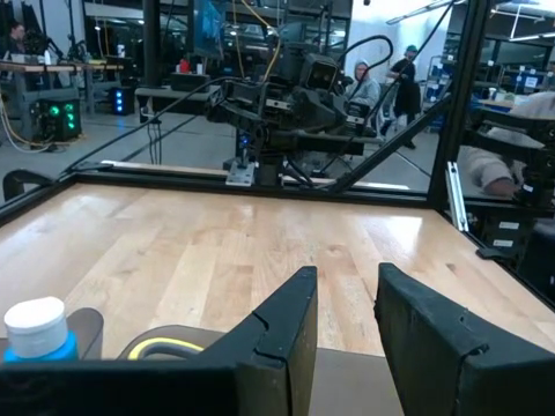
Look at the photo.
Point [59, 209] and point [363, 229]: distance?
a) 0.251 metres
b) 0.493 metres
b
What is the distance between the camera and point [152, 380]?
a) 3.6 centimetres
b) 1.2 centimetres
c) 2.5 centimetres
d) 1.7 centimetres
a
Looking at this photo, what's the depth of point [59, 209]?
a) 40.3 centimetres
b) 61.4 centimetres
b
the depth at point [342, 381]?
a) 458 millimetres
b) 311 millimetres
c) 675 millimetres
b
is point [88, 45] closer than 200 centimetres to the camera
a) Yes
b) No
b
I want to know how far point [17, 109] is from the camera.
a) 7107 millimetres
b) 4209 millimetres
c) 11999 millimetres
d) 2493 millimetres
b
